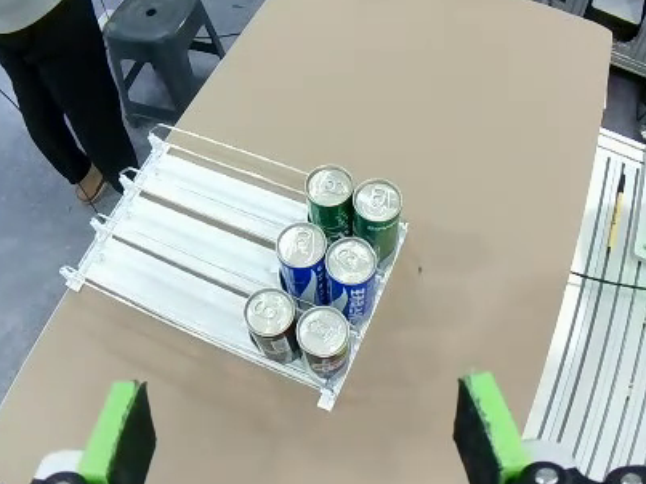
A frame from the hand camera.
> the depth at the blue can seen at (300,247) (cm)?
57.7 cm
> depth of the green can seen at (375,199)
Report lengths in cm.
59.8 cm
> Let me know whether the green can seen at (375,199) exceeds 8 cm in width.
no
